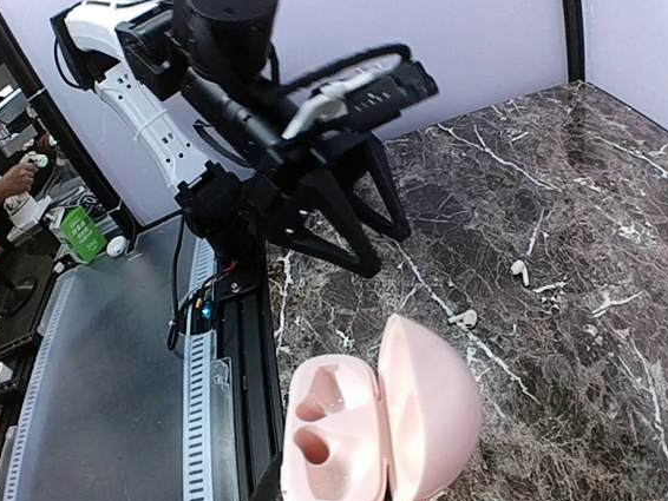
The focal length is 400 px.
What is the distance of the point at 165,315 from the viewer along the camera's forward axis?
1.857ft

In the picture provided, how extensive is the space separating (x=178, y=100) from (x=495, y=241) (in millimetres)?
552

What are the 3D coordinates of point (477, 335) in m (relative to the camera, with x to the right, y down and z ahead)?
(0.148, 0.087, 0.395)

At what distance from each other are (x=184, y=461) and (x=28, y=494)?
11.79 inches

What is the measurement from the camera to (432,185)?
0.588m

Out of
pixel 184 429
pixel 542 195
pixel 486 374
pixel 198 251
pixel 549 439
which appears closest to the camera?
pixel 549 439

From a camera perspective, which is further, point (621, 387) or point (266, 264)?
point (266, 264)

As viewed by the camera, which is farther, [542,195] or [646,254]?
[542,195]

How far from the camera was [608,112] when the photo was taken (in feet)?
1.935

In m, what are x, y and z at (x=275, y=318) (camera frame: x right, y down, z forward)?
(-0.073, 0.085, 0.498)

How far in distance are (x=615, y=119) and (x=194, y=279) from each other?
0.769 meters

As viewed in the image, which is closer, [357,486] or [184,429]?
[357,486]

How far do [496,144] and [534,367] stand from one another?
0.401 meters

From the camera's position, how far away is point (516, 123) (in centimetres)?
64.4

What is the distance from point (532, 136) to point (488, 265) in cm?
29.9

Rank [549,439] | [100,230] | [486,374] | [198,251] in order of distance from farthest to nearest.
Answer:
[100,230], [198,251], [486,374], [549,439]

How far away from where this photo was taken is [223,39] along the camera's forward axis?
209 millimetres

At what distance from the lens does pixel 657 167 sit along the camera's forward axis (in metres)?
0.463

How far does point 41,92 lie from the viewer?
55.1 cm

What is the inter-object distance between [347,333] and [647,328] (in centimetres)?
33.1

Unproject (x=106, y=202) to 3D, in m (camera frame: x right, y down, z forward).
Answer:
(-0.456, -0.100, 0.724)

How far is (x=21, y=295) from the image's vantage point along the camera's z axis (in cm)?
246.9

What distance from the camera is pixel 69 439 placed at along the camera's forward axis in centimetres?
44.6
